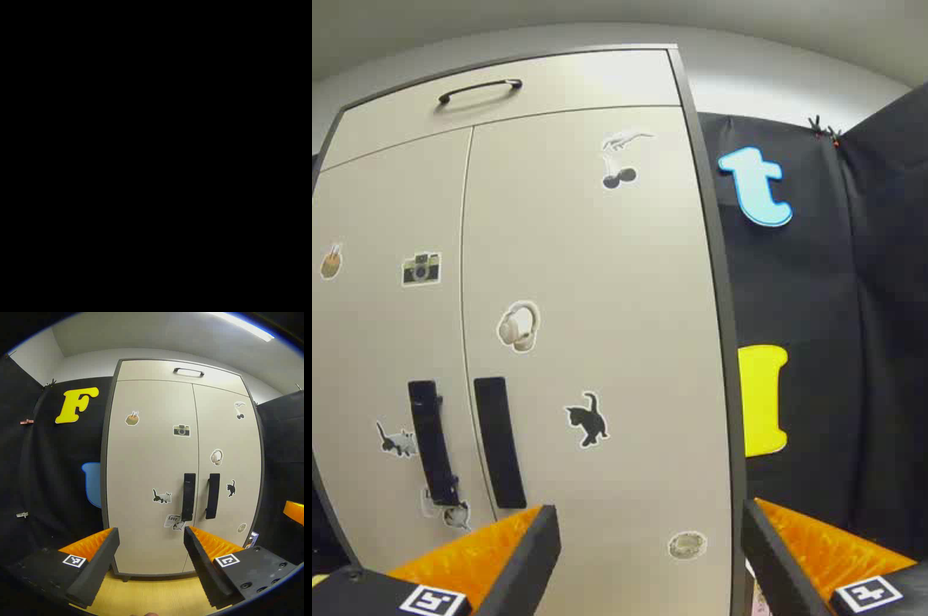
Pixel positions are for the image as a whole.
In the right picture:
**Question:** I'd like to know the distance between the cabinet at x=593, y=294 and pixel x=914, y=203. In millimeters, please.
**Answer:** about 967mm

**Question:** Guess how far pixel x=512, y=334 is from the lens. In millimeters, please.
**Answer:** about 356mm

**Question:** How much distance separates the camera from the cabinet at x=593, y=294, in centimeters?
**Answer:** about 36.1cm

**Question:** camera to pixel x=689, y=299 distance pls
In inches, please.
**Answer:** about 14.1in

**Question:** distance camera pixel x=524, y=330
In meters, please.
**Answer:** about 0.356m

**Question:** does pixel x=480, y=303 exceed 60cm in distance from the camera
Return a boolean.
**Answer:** false

